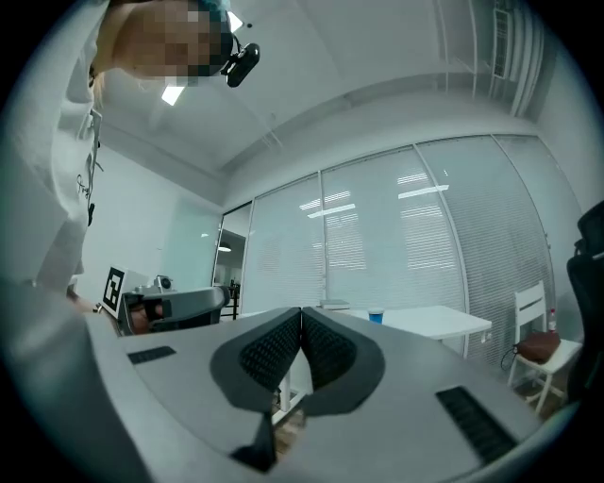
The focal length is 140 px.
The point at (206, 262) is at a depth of 208.7 centimeters.
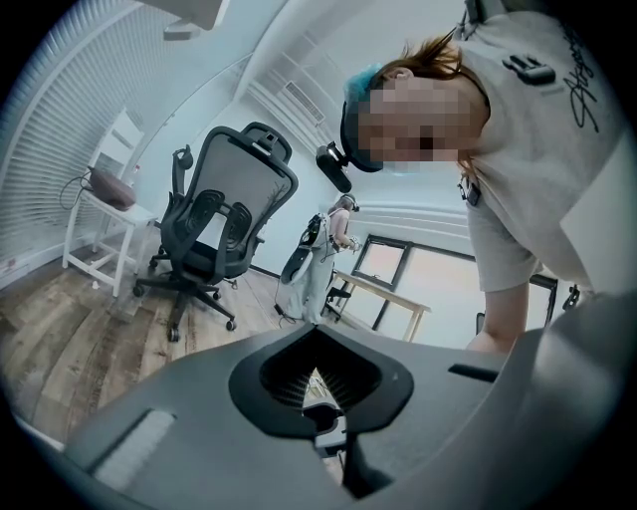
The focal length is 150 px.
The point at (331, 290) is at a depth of 234.7 centimeters.
